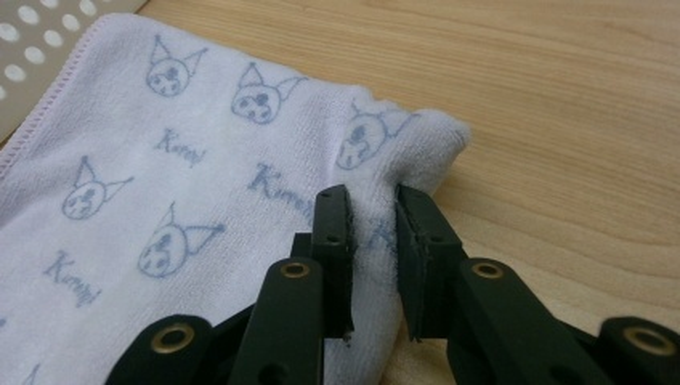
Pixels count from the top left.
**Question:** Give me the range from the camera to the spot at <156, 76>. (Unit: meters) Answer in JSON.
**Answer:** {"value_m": 0.154}

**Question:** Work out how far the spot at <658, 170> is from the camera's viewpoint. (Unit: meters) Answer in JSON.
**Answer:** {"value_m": 0.115}

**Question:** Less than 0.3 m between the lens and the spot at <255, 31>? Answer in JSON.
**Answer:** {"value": true}

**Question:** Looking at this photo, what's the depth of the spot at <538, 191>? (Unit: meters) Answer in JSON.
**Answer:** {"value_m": 0.120}

